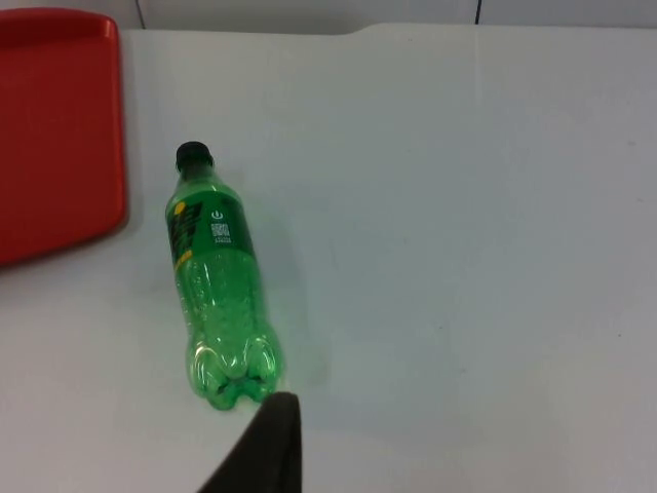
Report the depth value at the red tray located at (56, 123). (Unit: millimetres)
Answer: 624 millimetres
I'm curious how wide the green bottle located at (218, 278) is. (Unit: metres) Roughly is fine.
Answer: 0.06 metres
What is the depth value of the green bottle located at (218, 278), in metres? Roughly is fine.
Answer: 0.43 metres
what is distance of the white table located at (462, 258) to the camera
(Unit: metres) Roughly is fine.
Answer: 0.51 metres
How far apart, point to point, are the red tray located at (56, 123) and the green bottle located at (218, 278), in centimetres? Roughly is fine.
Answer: 31 centimetres
